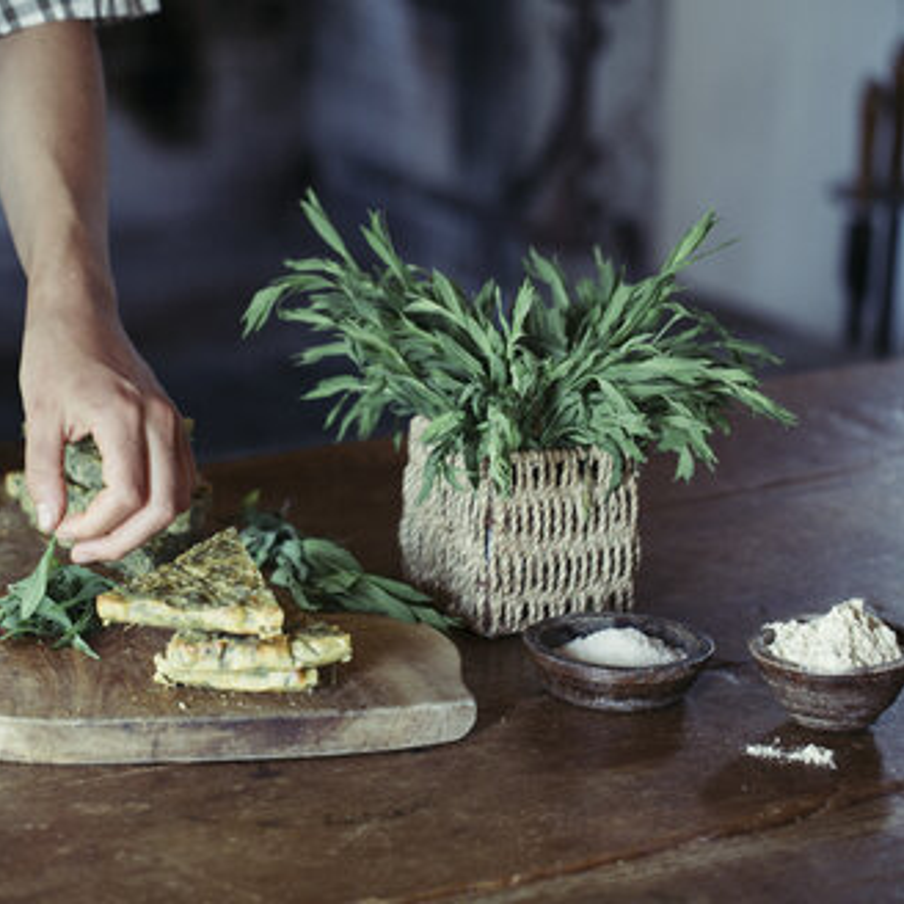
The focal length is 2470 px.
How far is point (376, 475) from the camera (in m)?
1.71
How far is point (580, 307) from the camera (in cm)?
144.9
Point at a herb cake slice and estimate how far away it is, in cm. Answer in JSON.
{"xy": [257, 651], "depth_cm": 127.0}
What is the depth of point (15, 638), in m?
1.34
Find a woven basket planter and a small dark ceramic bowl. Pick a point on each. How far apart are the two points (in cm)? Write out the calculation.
Woven basket planter: at (522, 538), depth ~ 137.4 cm
Small dark ceramic bowl: at (613, 676), depth ~ 128.2 cm
Difference in the image plane ~ 7.7 cm
Depth difference = 137.4 - 128.2 = 9.2 cm
Straight-line distance = sqrt(difference in the image plane**2 + depth difference**2) = sqrt(7.7**2 + 9.2**2) = 12.0 cm
